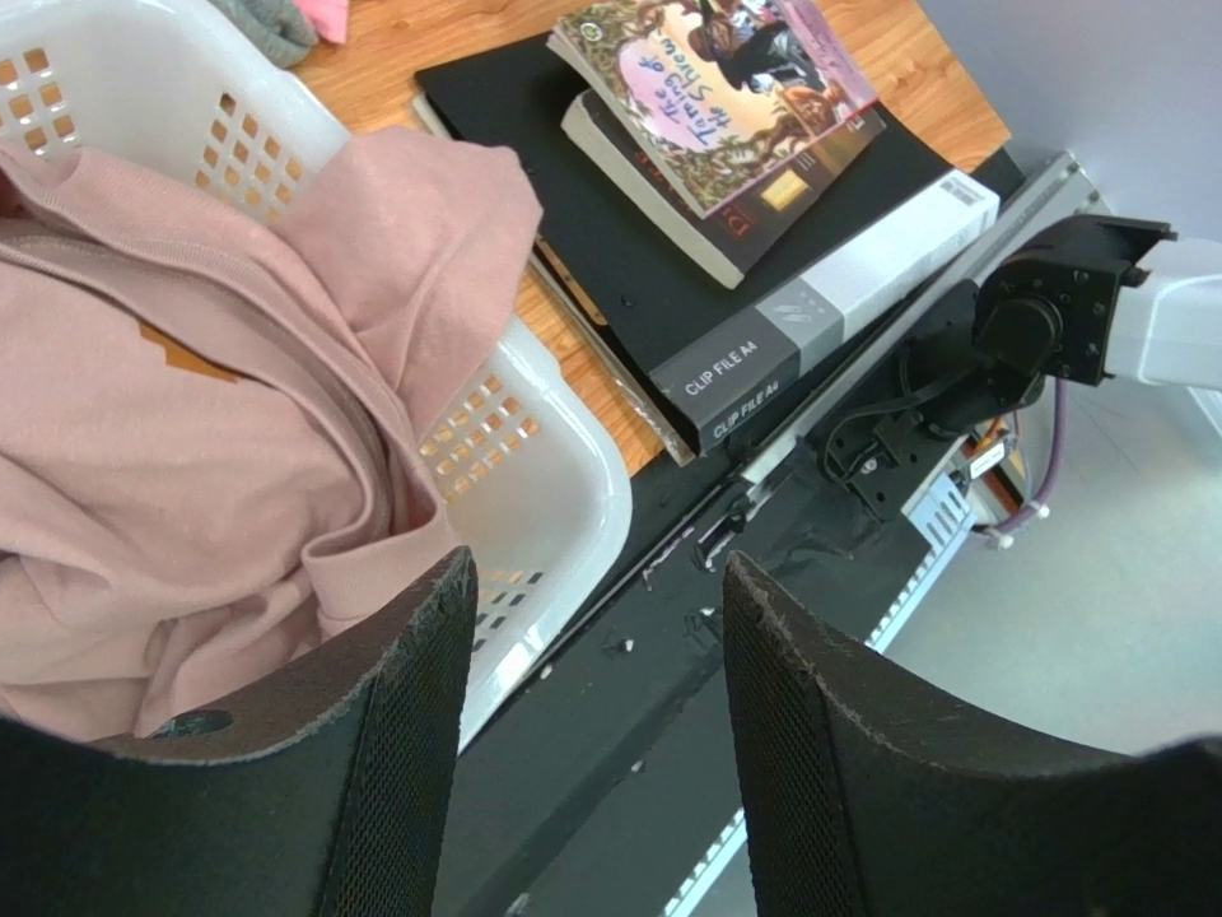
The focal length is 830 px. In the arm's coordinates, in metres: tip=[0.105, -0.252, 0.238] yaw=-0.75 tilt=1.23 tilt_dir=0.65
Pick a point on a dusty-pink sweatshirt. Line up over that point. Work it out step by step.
Dusty-pink sweatshirt: pixel (64, 441)
Where the gripper would land: (371, 665)
Error right in the image ≈ -0.107 m
Error up in the image ≈ 0.047 m
Image right, in the arm's axes = (cos(yaw), sin(yaw)) = (cos(-0.75), sin(-0.75)) = (0.732, -0.682)
Image up, in the arm's axes = (-sin(yaw), cos(yaw)) = (0.682, 0.732)
Move = error right × image right + error up × image up = -0.107 × (0.732, -0.682) + 0.047 × (0.682, 0.732) = (-0.046, 0.107) m
Target = tip + move = (0.105, -0.252) + (-0.046, 0.107) = (0.059, -0.145) m
Distance to move = √((-0.046)² + 0.107²) = 0.116 m
Lined up before the move (within 0.02 m)? 0.116 ≥ 0.02, so no
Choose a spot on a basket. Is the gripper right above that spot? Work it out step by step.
Basket: pixel (559, 478)
Where the gripper would land: (371, 665)
Error right in the image ≈ 0.048 m
Error up in the image ≈ 0.063 m
Image right, in the arm's axes = (cos(yaw), sin(yaw)) = (cos(-0.75), sin(-0.75)) = (0.732, -0.682)
Image up, in the arm's axes = (-sin(yaw), cos(yaw)) = (0.682, 0.732)
Move = error right × image right + error up × image up = 0.048 × (0.732, -0.682) + 0.063 × (0.682, 0.732) = (0.078, 0.013) m
Target = tip + move = (0.105, -0.252) + (0.078, 0.013) = (0.183, -0.239) m
Distance to move = √(0.078² + 0.013²) = 0.079 m
Lined up (within 0.02 m)? 0.079 ≥ 0.02, so no
